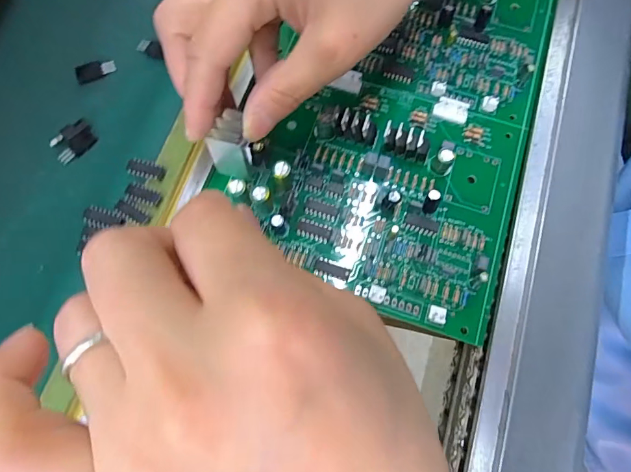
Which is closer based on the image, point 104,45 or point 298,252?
point 298,252

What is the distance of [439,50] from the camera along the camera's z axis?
0.25 m

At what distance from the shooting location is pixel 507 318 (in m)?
0.20

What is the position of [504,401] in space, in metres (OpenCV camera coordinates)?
(0.088, 0.077, 0.184)

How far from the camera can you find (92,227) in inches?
7.73

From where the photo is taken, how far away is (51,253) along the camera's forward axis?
0.658 ft

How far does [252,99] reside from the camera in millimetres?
179

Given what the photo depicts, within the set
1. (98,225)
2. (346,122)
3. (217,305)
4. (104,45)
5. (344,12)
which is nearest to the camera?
(217,305)

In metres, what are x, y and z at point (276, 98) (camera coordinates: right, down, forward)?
(-0.017, -0.061, 0.176)

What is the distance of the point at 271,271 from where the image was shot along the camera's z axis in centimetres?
8.5

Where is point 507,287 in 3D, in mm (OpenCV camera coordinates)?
(100, 27, 206)

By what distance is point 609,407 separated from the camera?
0.28 m

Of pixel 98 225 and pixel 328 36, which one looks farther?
pixel 98 225

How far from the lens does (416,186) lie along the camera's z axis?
223 mm

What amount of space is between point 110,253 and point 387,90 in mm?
196

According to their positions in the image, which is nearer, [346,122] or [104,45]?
[346,122]

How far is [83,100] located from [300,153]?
0.427 feet

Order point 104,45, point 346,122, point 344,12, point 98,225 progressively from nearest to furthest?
point 344,12, point 98,225, point 346,122, point 104,45

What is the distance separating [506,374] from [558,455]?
3.7cm

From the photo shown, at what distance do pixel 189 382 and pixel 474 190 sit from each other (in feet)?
0.64

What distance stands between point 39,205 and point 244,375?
0.645 feet

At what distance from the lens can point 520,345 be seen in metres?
0.19
